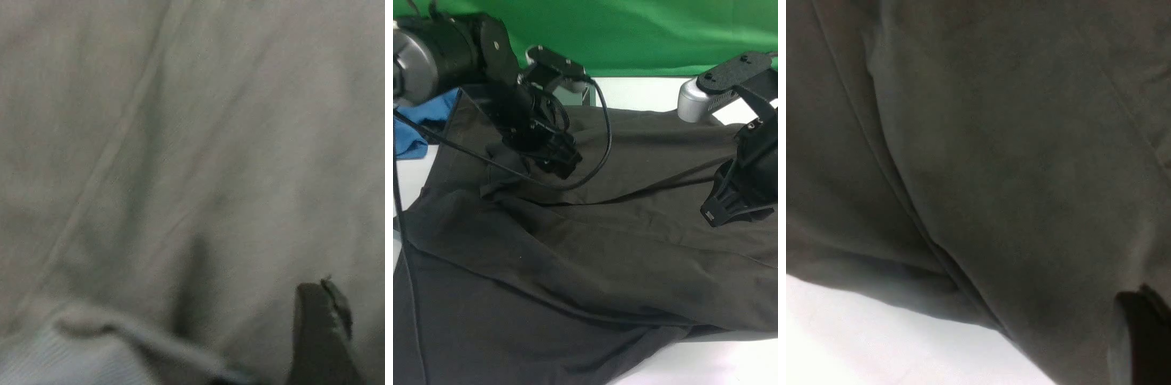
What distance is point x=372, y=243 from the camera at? 153 millimetres
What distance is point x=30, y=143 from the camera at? 156 millimetres
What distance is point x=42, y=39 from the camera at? 158 millimetres
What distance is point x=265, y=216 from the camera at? 153 millimetres
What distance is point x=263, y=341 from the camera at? 151 millimetres
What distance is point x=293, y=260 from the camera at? 152 millimetres
